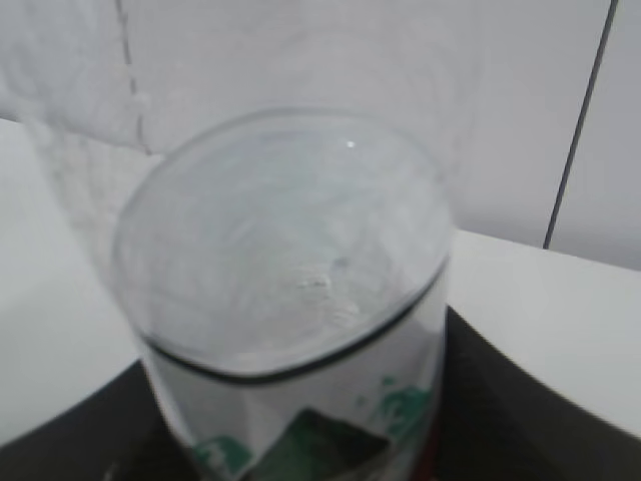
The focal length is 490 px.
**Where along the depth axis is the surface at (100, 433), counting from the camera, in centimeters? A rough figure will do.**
The camera is 7 cm from the surface at (100, 433).

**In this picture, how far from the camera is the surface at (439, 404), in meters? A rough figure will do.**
0.10 m from the camera.

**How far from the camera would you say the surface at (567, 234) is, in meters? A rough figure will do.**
0.38 m, roughly.

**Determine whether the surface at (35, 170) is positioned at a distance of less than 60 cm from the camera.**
yes

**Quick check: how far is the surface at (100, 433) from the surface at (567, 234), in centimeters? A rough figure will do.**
Around 38 cm, point to point.

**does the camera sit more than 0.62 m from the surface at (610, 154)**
no

